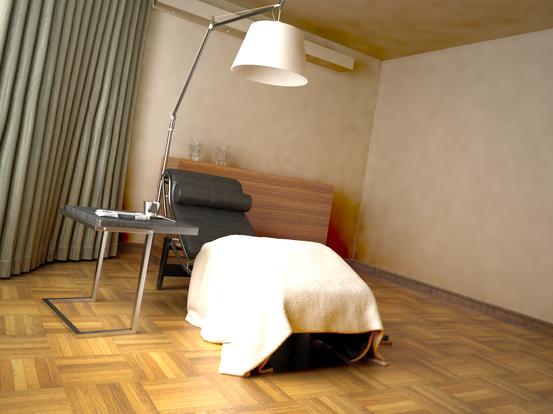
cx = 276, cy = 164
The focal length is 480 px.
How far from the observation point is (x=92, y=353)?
193cm

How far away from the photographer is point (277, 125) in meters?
4.95

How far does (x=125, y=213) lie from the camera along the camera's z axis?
238 cm

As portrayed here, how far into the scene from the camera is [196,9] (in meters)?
4.18

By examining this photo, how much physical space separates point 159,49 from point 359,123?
2.45 meters

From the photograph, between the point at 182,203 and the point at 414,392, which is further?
the point at 182,203

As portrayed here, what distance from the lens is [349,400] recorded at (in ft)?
6.17

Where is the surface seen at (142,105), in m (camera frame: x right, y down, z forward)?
(-1.18, -0.52, 4.21)

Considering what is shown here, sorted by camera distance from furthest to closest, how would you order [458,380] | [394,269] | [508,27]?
[394,269] > [508,27] > [458,380]

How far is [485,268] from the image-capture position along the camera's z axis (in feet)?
13.7

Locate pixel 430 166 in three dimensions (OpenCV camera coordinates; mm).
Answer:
(1566, 27, 4843)

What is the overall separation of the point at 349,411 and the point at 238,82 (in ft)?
11.3

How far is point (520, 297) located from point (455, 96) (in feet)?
6.45

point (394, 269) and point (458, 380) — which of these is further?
point (394, 269)

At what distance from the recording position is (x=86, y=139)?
346 cm

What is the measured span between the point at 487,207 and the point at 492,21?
162 cm

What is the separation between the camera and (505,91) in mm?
4278

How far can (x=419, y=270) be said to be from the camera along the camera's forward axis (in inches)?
187

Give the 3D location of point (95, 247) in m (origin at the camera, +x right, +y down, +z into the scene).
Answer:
(-1.39, 0.64, 3.67)

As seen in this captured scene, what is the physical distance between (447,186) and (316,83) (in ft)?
5.69

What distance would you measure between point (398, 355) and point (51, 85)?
2.57 m

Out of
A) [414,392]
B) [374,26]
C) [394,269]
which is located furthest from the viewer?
[394,269]

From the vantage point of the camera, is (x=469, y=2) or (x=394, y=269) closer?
(x=469, y=2)
